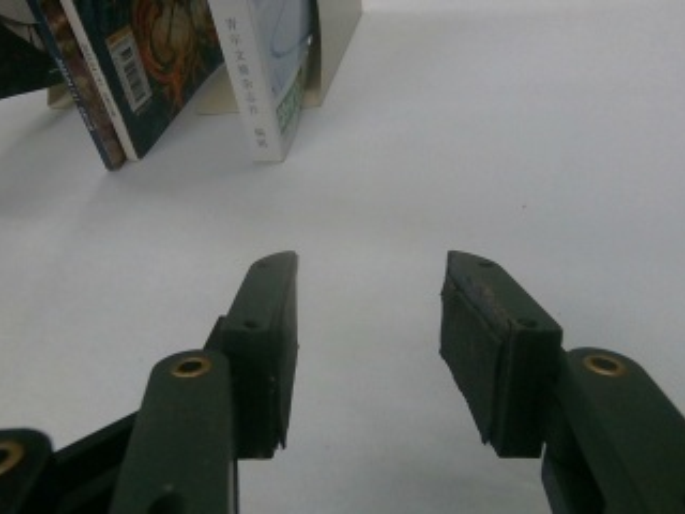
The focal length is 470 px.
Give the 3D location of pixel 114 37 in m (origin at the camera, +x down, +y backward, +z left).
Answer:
(-0.111, -0.230, 0.115)

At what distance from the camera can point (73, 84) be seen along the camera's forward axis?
220 mm

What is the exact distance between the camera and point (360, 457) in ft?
0.433

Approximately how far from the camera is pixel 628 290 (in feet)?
0.503

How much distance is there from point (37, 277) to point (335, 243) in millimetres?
141

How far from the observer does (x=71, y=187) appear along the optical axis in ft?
0.848

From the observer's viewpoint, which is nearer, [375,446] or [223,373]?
[223,373]

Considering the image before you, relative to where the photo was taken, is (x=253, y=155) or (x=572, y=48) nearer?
(x=253, y=155)

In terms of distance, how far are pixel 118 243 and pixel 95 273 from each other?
0.062ft

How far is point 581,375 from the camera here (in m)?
0.066

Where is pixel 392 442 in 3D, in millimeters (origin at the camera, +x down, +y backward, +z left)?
(53, -133, -14)

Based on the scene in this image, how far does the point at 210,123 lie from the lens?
0.910 feet

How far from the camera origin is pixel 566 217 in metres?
0.179

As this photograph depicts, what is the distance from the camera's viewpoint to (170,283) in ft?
0.630

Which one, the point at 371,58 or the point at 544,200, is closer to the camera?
the point at 544,200

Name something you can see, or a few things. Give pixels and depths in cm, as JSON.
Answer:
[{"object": "standing books", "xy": [142, 73], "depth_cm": 25.2}]

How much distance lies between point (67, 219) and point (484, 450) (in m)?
0.225

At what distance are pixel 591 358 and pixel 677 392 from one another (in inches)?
3.29
